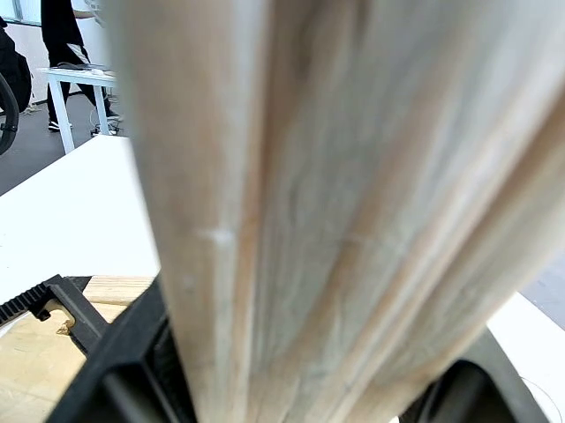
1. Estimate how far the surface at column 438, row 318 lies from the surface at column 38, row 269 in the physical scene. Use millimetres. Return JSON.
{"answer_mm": 360}
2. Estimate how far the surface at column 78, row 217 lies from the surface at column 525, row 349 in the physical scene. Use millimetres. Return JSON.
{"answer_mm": 535}
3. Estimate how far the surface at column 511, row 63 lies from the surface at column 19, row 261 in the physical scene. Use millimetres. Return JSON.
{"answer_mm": 399}
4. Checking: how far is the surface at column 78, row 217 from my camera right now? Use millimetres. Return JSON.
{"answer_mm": 354}
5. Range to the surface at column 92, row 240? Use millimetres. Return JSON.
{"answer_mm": 320}
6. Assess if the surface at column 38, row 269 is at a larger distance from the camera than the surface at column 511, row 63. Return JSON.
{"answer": true}
